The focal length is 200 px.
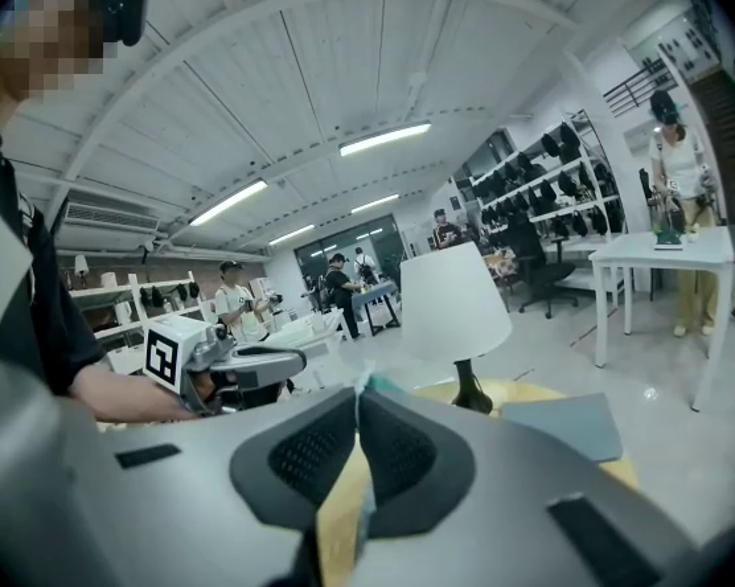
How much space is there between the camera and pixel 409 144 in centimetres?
296.5

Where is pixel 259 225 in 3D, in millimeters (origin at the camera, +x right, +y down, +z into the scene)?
(-2430, -1539, 4003)

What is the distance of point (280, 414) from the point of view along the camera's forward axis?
0.220ft

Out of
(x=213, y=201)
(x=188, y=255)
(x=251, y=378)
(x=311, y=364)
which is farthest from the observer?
(x=188, y=255)

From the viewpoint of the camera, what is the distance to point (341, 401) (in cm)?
9.4

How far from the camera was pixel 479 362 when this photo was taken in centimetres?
162.8

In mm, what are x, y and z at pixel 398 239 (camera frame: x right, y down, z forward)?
(745, -1272, 4612)

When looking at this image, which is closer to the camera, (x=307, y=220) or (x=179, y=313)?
(x=179, y=313)

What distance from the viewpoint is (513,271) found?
7.095ft

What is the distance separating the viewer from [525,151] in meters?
1.709

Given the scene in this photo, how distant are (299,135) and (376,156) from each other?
61.29 inches

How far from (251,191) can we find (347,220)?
107.02 inches

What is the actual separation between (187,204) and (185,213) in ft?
0.669

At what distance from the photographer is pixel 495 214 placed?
2769mm

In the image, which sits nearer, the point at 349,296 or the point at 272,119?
the point at 272,119

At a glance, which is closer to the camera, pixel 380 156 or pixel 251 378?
pixel 251 378

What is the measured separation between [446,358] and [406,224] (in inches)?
187.69

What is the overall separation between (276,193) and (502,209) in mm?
3713

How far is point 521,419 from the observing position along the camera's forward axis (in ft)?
0.991

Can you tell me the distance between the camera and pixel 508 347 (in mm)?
1643

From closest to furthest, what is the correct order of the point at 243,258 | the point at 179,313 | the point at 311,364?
the point at 311,364
the point at 179,313
the point at 243,258

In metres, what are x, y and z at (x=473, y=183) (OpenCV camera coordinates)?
(1.830, -1.869, 2.916)

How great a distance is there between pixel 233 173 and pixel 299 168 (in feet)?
3.013
